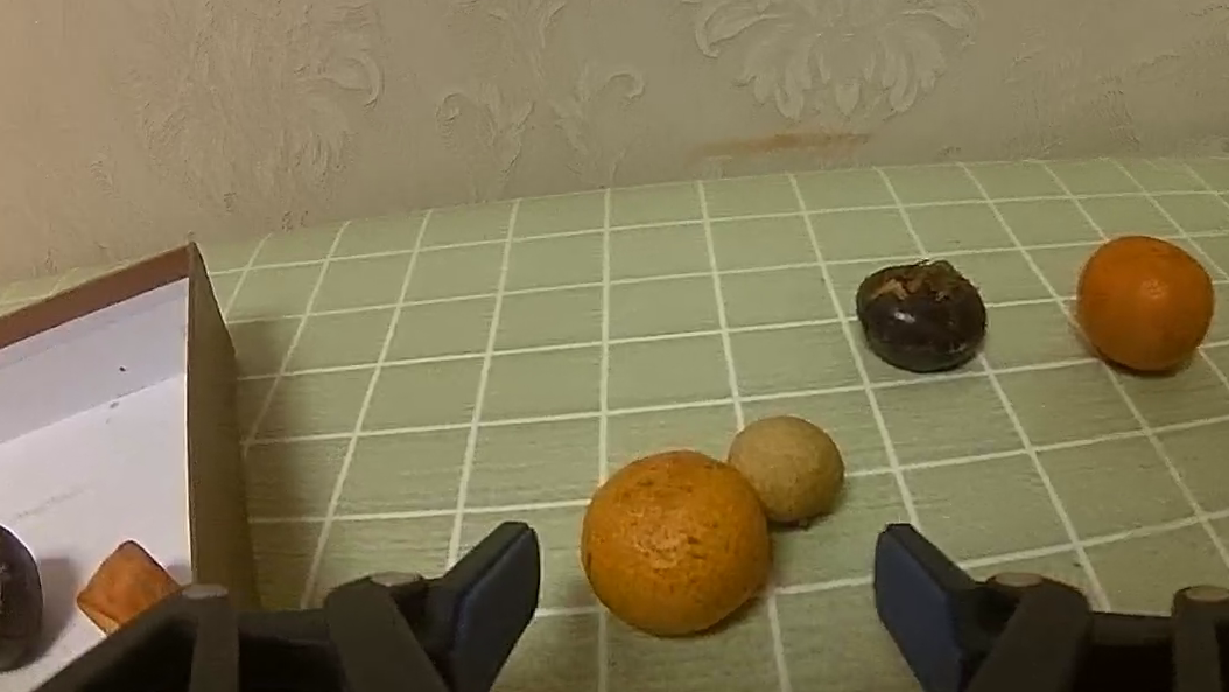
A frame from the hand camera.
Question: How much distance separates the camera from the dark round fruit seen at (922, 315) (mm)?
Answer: 245 millimeters

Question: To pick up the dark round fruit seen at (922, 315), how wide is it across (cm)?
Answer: 3.8 centimeters

